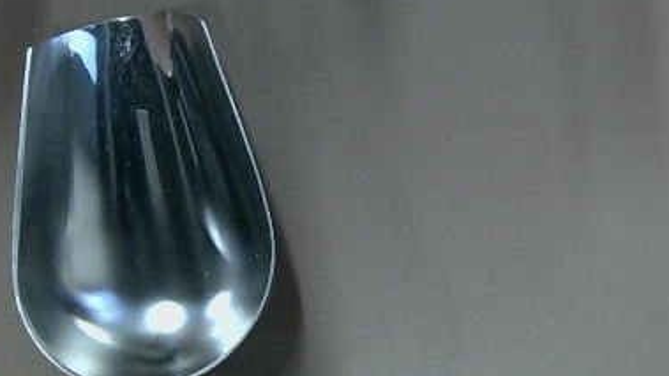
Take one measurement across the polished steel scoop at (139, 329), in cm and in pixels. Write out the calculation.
Actual size ≈ 8.3 cm
Endpoints: (25, 326), (249, 333)
Size in pixels = √((249 - 25)² + (333 - 326)²) = 224 px
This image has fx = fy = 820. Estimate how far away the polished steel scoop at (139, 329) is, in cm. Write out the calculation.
Depth = focal length × actual size / size in pixels = 820 × 8.3 / 224 = 30.4 cm
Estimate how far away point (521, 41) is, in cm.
33.5
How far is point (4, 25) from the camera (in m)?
0.335
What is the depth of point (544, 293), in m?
0.343
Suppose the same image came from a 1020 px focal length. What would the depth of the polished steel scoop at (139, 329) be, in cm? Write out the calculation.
Depth = focal length × actual size / size in pixels = 1020 × 8.3 / 224 = 37.8 cm
